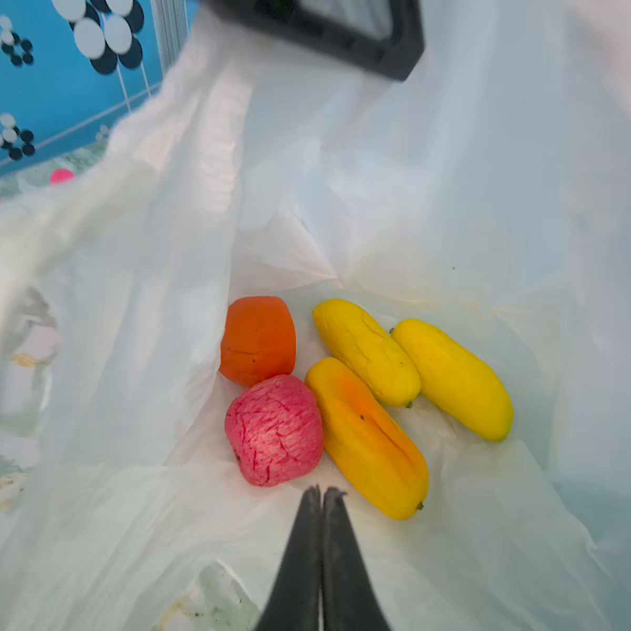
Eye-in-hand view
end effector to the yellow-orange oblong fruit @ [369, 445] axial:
12 centimetres
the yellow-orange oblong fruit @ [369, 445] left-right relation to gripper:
Right
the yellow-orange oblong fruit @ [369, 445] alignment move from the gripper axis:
4 centimetres right, then 11 centimetres down
